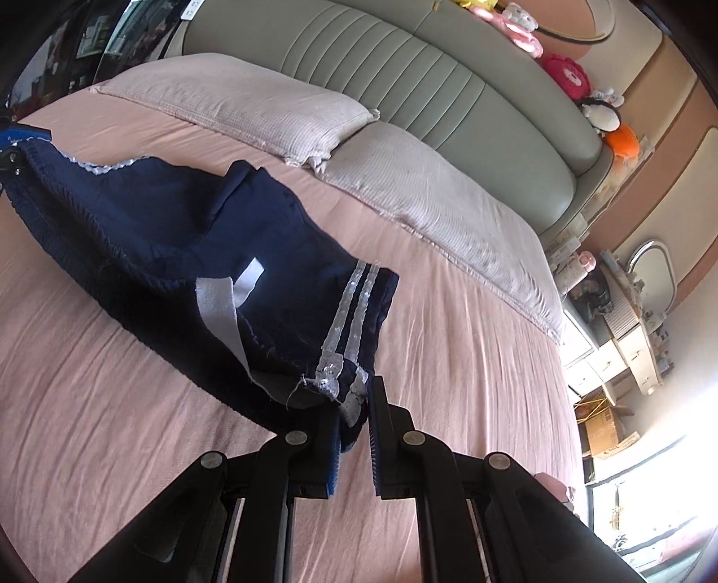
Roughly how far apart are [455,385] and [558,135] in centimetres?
93.7

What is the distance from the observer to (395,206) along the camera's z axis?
17.61 inches

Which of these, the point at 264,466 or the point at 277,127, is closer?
the point at 264,466

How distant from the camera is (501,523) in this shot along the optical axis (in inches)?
1.74

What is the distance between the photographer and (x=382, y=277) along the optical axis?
0.322 meters

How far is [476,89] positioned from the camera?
0.563 meters

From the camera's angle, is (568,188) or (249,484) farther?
(568,188)

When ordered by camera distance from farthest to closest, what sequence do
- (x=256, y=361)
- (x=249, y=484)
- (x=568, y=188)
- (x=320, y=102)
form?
(x=568, y=188) → (x=320, y=102) → (x=256, y=361) → (x=249, y=484)

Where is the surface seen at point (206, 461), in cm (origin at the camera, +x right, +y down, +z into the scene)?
(-4.4, 4.3, 6.1)

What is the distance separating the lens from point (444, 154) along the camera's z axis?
0.693 metres

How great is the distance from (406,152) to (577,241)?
0.749m

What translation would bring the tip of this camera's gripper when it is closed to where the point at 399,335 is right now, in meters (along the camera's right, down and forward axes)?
(0.043, -0.010, 0.170)

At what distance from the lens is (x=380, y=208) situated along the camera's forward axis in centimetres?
45.3

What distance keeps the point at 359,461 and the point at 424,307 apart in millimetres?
223

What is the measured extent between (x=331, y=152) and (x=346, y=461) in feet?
1.644

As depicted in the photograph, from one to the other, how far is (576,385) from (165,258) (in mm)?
1578

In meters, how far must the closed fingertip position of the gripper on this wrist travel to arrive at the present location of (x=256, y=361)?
0.053

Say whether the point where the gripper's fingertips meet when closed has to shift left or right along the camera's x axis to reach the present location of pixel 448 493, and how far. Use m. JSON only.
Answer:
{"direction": "right", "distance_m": 0.020}

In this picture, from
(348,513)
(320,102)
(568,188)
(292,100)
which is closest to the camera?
(348,513)

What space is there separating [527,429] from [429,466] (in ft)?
1.177

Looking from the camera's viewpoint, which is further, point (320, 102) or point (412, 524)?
point (320, 102)

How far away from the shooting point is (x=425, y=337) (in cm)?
31.9

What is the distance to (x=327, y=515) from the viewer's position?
153 mm

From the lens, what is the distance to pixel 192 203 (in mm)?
238

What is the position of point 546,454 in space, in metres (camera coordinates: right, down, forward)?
(0.281, 0.217, 0.303)

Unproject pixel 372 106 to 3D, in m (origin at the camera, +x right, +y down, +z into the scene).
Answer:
(0.036, -0.583, 0.629)

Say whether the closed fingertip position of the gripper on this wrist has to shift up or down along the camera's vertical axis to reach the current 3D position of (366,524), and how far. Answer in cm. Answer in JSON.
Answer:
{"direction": "down", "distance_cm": 12.0}
